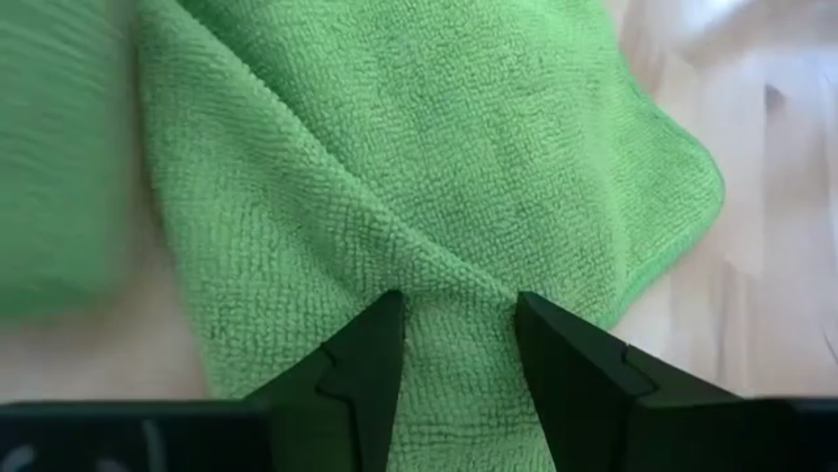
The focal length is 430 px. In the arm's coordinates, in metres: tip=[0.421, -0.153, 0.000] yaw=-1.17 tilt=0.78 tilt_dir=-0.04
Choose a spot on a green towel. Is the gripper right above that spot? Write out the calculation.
Green towel: pixel (420, 146)
Going straight down, the gripper lands at: (461, 314)
Offset right in the picture ≈ -0.012 m
Offset up in the picture ≈ 0.046 m
Picture right, in the arm's axes = (cos(yaw), sin(yaw)) = (cos(-1.17), sin(-1.17)) = (0.390, -0.921)
Picture up, in the arm's axes = (-sin(yaw), cos(yaw)) = (0.921, 0.390)
Move = offset right × picture right + offset up × picture up = -0.012 × (0.390, -0.921) + 0.046 × (0.921, 0.390) = (0.038, 0.029) m
Goal = tip + move = (0.421, -0.153) + (0.038, 0.029) = (0.459, -0.124) m
Distance to move = √(0.038² + 0.029²) = 0.048 m
Lined up (within 0.02 m)? 0.048 ≥ 0.02, so no
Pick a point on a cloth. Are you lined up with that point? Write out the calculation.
Cloth: pixel (47, 203)
Going straight down, the gripper lands at: (461, 314)
Offset right in the picture ≈ -0.090 m
Offset up in the picture ≈ 0.014 m
Picture right, in the arm's axes = (cos(yaw), sin(yaw)) = (cos(-1.17), sin(-1.17)) = (0.390, -0.921)
Picture up, in the arm's axes = (-sin(yaw), cos(yaw)) = (0.921, 0.390)
Move = offset right × picture right + offset up × picture up = -0.090 × (0.390, -0.921) + 0.014 × (0.921, 0.390) = (-0.022, 0.088) m
Goal = tip + move = (0.421, -0.153) + (-0.022, 0.088) = (0.399, -0.065) m
Distance to move = √((-0.022)² + 0.088²) = 0.091 m
Lined up (within 0.02 m)? 0.091 ≥ 0.02, so no
